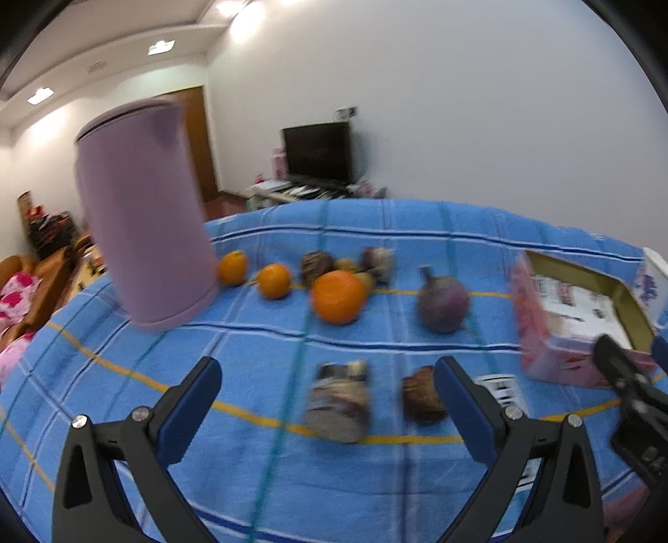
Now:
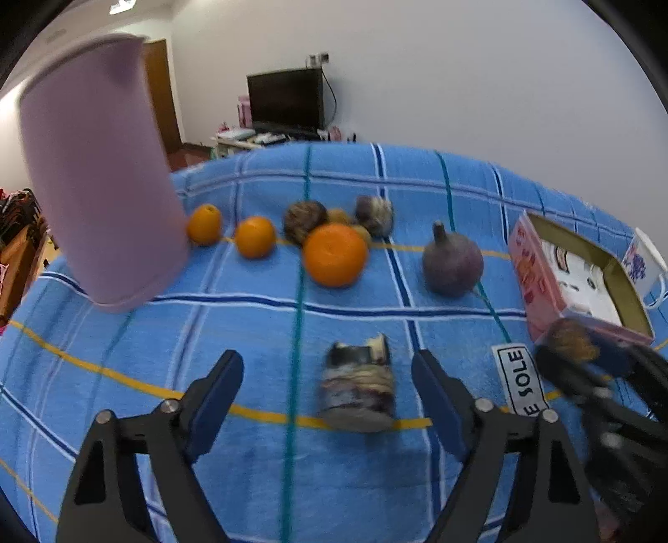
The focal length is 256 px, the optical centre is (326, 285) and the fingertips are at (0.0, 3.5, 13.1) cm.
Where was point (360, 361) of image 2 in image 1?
[337, 376]
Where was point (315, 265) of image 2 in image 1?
[319, 304]
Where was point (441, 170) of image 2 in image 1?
[442, 219]
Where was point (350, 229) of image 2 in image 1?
[351, 275]
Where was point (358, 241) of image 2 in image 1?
[355, 284]
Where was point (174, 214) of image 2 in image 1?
[207, 257]
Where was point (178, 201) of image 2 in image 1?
[212, 246]
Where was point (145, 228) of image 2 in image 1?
[183, 265]
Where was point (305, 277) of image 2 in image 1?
[312, 315]
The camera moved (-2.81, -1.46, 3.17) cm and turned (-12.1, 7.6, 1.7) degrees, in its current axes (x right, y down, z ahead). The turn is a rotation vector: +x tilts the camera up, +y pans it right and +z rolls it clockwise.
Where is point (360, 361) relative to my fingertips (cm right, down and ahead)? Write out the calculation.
Match in image 1: (337, 376)
Lens distortion: small
Without the rotation = (337, 376) rotated by (12.1, -7.6, -1.7) degrees = (305, 319)
Shift in x = 305 − 360 = -55 px
Pixels from centre = 305 − 326 = -21 px
Depth = (focal length × move right − pixels from centre × move ahead) / shift = (256 × (-2.81) − (-21) × 3.17) / (-55) = (-719.36 − (-66.57)) / (-55) = -652.79 / (-55) = 11.9 cm
Right of the camera = (x − centre x) × depth / focal length = (360 − 326) × 11.9 / 256 = 1.6 cm
Down from the camera = (y − centre y) × depth / focal length = (361 − 285) × 11.9 / 256 = 3.5 cm
From the fingertips = (right, down, depth) − fingertips = (1.6, 3.5, 11.9) − (0.0, 3.5, 13.1) = (1.6, 0.0, -1.2) cm
Between the fingers? yes
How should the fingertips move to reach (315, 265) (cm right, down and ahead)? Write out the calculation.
Match in image 1: (319, 304)
Lens distortion: small
Without the rotation = (319, 304) rotated by (12.1, -7.6, -1.7) degrees = (284, 250)
Shift in x = 284 − 315 = -31 px
Pixels from centre = 284 − 326 = -42 px
Depth = (focal length × move right − pixels from centre × move ahead) / shift = (256 × (-2.81) − (-42) × 3.17) / (-31) = (-719.36 − (-133.14)) / (-31) = -586.22 / (-31) = 18.9 cm
Right of the camera = (x − centre x) × depth / focal length = (315 − 326) × 18.9 / 256 = -0.8 cm
Down from the camera = (y − centre y) × depth / focal length = (265 − 285) × 18.9 / 256 = -1.5 cm
From the fingertips = (right, down, depth) − fingertips = (-0.8, -1.5, 18.9) − (0.0, 3.5, 13.1) = (-0.8, -5.0, 5.8) cm
Between the fingers? no
